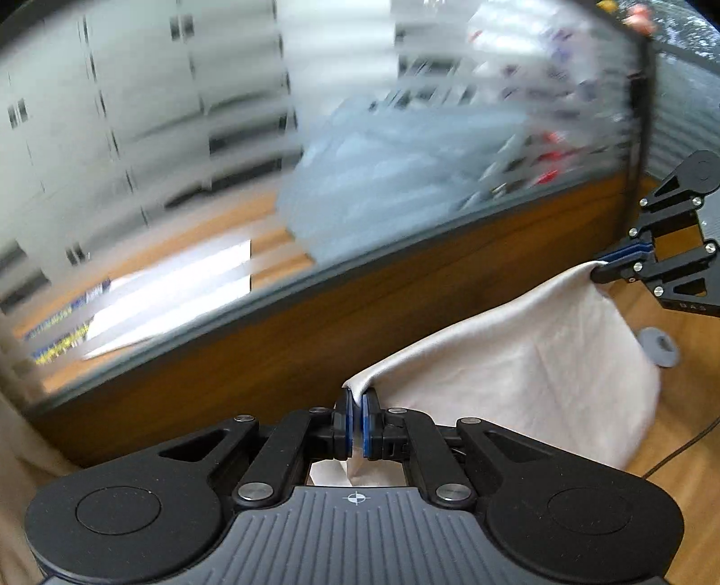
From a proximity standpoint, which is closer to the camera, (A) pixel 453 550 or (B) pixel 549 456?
(A) pixel 453 550

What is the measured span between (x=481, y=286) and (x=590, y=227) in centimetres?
23.2

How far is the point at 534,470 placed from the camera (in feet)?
0.20

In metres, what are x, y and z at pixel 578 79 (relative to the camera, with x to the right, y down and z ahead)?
(0.226, -0.233, 0.228)

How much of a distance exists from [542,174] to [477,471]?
11.94 inches

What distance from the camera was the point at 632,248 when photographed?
0.706 feet

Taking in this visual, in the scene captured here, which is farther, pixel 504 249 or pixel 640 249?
pixel 504 249

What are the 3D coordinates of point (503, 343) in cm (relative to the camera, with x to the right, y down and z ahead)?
(9.8, 2.5, 21.2)

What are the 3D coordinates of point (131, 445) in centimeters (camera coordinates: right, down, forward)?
(-16.1, 9.8, 18.2)

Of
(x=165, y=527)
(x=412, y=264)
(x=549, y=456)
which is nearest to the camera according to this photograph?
(x=165, y=527)

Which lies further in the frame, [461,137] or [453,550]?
[461,137]

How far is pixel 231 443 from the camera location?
7.4 cm

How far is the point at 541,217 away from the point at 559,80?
143 millimetres

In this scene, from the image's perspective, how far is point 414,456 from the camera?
0.08 metres

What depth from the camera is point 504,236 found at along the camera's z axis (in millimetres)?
276

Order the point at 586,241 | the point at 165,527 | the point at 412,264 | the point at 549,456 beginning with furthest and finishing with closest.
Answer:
the point at 586,241
the point at 412,264
the point at 549,456
the point at 165,527

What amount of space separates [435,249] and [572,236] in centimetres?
24.1

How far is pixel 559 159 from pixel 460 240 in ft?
0.54

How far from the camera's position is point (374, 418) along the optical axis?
107mm

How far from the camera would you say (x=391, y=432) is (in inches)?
3.97

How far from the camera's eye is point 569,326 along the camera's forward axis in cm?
24.4

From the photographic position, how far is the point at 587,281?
0.836 ft

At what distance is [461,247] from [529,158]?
115 millimetres
